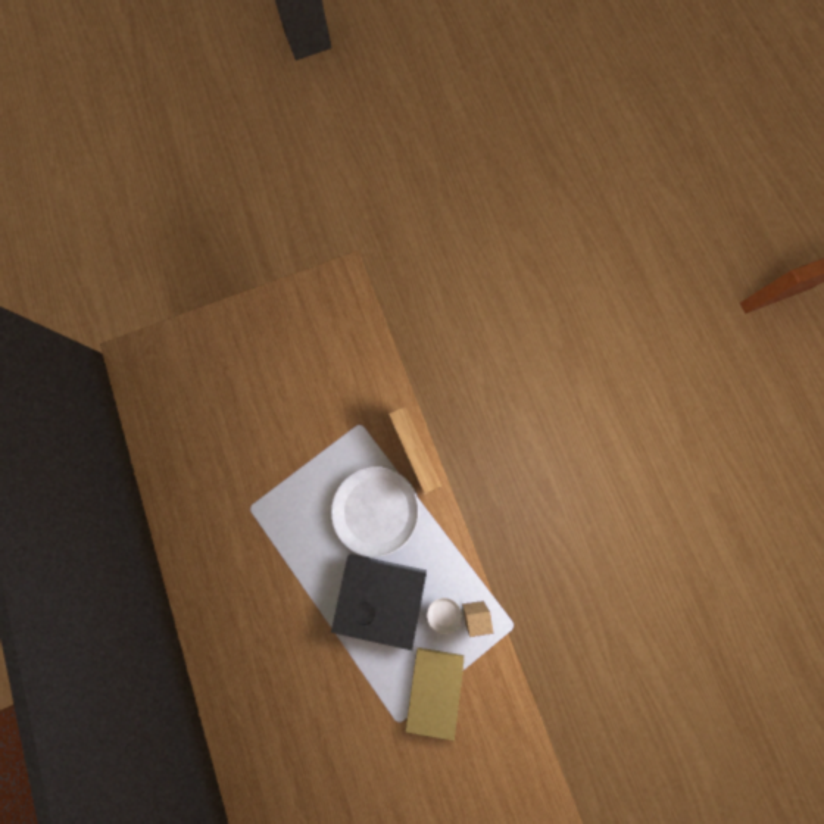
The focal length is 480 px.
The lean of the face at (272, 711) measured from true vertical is 90°.
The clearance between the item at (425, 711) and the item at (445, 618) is 1.7 inches.
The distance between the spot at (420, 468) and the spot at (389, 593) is 11.3 inches.
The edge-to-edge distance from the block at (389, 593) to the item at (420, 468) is 6.7 inches.
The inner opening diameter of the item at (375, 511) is 7.9 inches.
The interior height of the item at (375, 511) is 0.8 inches.
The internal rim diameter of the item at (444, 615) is 3.0 inches.
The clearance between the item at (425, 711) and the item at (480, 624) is 2.6 inches.
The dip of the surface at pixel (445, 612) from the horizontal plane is 0°.
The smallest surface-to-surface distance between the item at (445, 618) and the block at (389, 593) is 0.7 inches.
